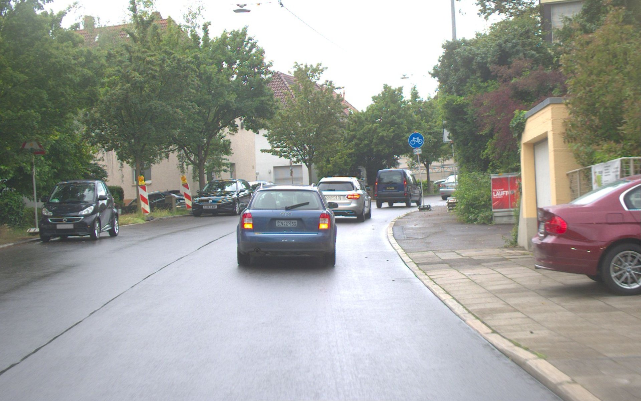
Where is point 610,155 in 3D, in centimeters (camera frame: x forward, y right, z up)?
(1662, 424, 59)

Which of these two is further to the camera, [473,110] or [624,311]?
[473,110]

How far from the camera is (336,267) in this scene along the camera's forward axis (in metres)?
19.4

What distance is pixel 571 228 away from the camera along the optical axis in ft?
44.3

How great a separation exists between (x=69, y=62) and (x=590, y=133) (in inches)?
603

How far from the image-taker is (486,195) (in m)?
31.0

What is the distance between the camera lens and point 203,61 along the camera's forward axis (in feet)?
144

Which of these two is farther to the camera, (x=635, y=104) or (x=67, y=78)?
(x=67, y=78)

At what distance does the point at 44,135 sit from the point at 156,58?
13895mm

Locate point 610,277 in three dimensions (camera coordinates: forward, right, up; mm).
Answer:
(13487, 3439, -950)

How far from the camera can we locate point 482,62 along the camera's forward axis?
35112 mm

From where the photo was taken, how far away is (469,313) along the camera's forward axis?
12982 millimetres

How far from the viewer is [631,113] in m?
17.7

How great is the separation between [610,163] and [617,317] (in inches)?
217

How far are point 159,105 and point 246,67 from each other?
11688mm

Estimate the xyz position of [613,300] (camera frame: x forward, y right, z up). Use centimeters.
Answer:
(1319, 340, -119)

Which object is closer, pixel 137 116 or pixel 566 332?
pixel 566 332

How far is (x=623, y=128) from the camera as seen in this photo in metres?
17.7

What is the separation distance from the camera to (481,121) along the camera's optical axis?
1314 inches

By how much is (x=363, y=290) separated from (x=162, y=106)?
93.7 ft

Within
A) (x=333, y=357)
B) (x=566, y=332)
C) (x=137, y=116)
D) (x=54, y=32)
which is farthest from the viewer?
(x=137, y=116)

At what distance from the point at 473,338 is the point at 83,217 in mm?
19372

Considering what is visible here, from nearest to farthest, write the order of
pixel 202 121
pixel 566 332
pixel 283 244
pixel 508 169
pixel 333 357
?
pixel 333 357, pixel 566 332, pixel 283 244, pixel 508 169, pixel 202 121
